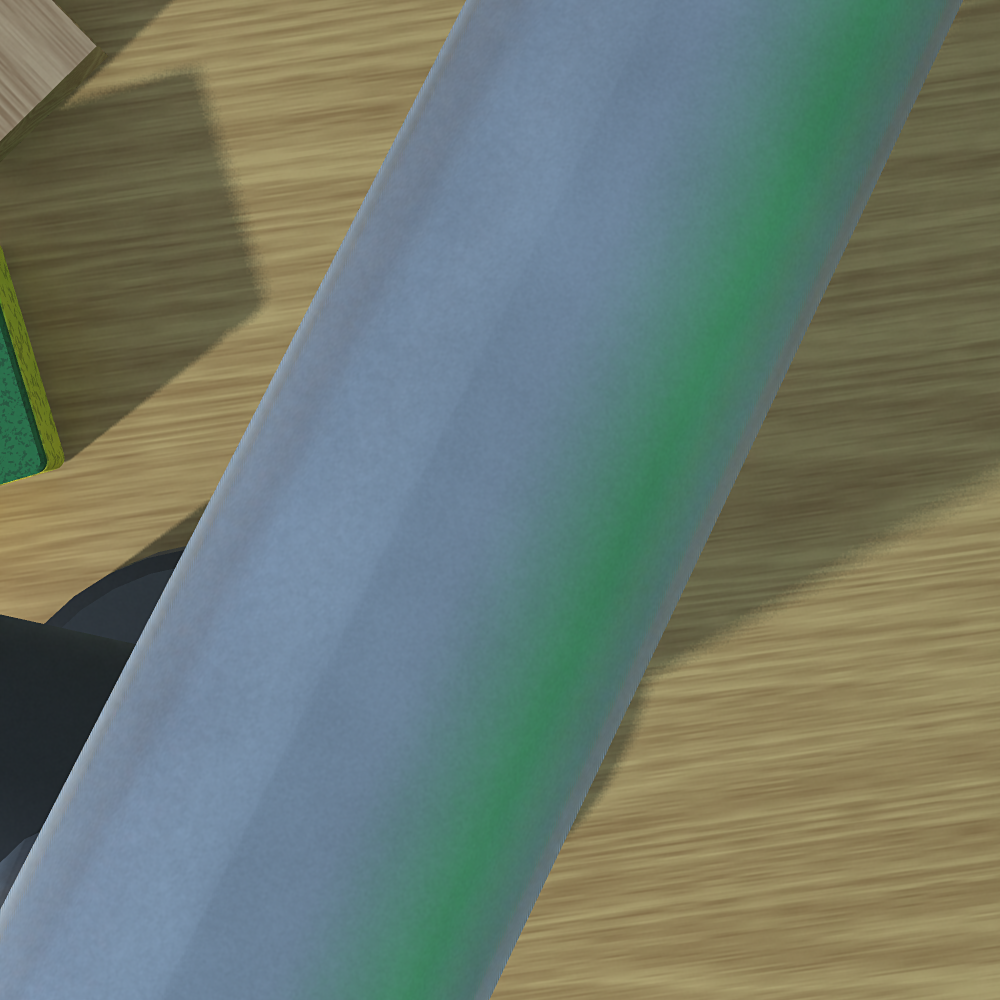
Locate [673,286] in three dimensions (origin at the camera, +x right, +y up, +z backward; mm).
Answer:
(26, 32, -456)

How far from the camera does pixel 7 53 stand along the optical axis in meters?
0.79

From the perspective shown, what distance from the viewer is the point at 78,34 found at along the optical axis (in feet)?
2.60

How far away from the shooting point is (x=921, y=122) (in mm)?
820

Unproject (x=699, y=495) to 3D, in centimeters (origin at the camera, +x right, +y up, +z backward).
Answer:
(3.1, 0.1, -46.6)

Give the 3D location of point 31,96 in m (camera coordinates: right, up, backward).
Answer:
(-0.122, 0.105, -0.795)

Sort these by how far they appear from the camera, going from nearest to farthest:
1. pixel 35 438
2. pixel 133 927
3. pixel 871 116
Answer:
pixel 133 927
pixel 871 116
pixel 35 438

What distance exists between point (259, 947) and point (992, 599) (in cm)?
43.0

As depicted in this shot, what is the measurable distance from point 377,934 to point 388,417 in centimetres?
7.6

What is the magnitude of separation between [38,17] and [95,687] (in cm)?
23.7

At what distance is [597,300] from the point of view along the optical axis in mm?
452

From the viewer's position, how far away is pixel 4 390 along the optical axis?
784mm

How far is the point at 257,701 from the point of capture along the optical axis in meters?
0.44

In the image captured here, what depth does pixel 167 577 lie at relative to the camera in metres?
0.79

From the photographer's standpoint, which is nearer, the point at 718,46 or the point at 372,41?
the point at 718,46

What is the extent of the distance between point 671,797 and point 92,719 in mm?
247

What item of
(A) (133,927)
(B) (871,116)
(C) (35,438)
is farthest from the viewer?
(C) (35,438)

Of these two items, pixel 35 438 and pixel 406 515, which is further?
pixel 35 438

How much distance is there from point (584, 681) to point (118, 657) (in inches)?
8.18

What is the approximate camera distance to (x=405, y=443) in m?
0.45

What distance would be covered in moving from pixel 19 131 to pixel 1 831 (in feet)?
0.85

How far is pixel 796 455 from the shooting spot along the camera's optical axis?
823mm

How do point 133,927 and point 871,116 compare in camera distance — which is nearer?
point 133,927
